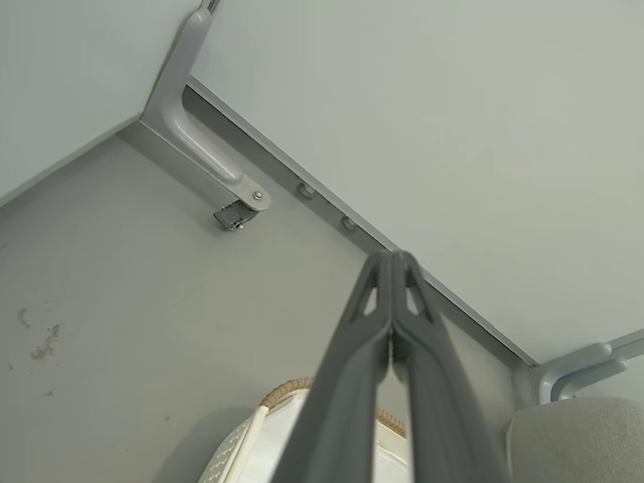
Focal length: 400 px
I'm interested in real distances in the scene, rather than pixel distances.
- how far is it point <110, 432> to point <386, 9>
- I'd say 59.6cm.
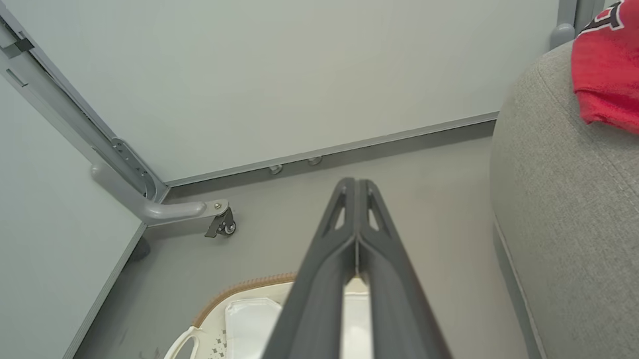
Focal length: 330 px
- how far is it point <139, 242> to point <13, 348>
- I'd say 32.2cm.
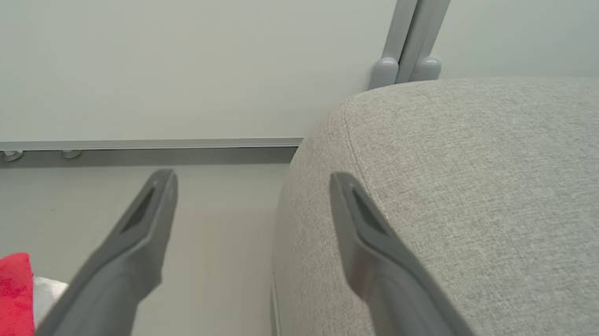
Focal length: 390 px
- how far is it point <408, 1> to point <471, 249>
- I'd say 45.3cm.
